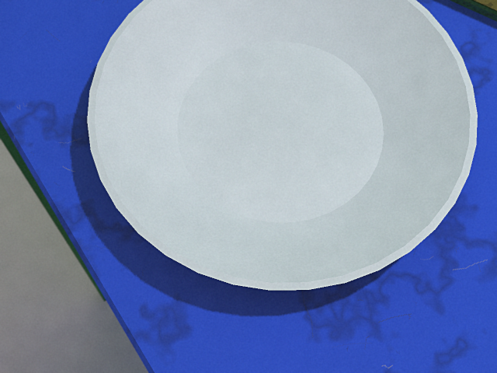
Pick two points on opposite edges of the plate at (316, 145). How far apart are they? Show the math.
Actual size ≈ 15.7 cm
Edge pixels: (90, 145), (475, 145)
Size in the image = 475 - 90 = 385 px
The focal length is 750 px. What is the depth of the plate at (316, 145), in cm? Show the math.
Depth = focal length · actual size / size in the image = 750 · 15.7 / 385 = 30.6 cm
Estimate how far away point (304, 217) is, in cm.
31.5
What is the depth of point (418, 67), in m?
0.33
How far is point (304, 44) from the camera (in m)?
0.35
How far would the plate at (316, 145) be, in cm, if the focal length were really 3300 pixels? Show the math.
Depth = focal length · actual size / size in the image = 3300 · 15.7 / 385 = 134.6 cm
